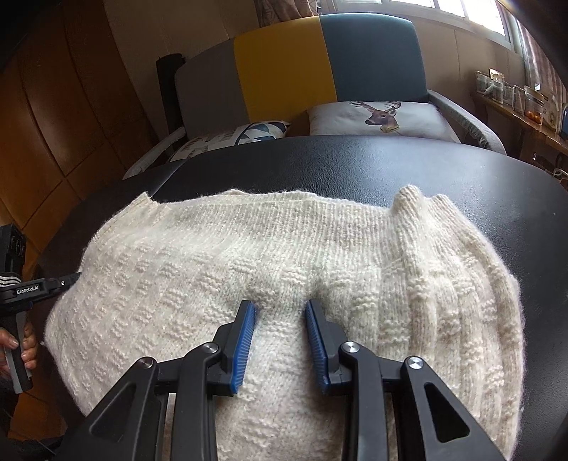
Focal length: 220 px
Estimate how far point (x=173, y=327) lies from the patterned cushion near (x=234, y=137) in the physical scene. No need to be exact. roughly 72 centimeters
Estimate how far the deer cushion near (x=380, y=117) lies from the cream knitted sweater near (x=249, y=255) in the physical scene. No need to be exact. roughly 62 centimeters
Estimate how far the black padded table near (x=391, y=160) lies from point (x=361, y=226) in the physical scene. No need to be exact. roughly 17 centimeters
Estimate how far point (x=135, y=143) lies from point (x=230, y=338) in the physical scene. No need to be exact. roughly 161 centimeters
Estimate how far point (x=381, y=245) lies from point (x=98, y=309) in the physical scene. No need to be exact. roughly 24 centimeters
